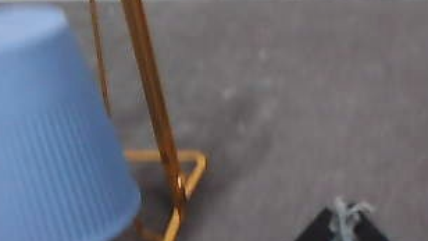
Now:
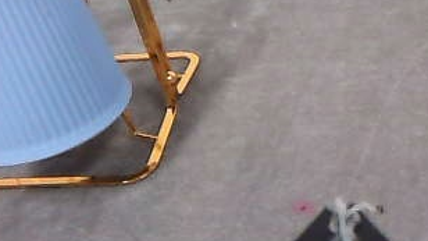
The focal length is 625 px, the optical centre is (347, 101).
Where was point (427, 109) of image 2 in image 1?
[421, 224]
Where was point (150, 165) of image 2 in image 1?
out of view
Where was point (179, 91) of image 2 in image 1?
[187, 194]
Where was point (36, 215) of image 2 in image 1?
out of view
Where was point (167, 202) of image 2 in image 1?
out of view
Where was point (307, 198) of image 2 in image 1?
out of view
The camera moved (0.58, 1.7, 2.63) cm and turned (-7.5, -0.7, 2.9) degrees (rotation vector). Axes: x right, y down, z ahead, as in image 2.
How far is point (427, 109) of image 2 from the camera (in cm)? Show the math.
Same point in image 1: (421, 224)
Lens distortion: small
Corrected for the turn = (421, 224) rotated by (7.5, 0.7, -2.9) degrees = (431, 137)
Disparity in y = 137 - 109 = 28 px
Pixels from centre = 137 - 101 = 36 px
Depth = (focal length * move down - pixels from centre * move ahead) / disparity = (625 * 1.7 - 36 * 2.63) / 28 = (1062.5 - 94.68) / 28 = 967.82 / 28 = 34.6 cm
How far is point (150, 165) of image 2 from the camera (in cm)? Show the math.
Same point in image 1: out of view, so can't triangulate
Depth by eye ~ 32.9 cm
